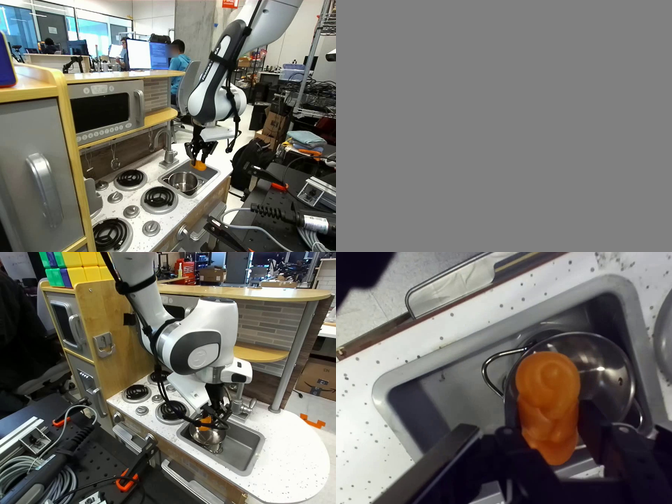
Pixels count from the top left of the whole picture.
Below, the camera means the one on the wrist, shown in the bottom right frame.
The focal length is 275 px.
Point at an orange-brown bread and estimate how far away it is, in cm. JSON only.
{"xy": [548, 401], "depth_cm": 14.4}
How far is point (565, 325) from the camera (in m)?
0.270
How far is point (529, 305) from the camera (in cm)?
23.8
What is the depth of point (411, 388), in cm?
30.5
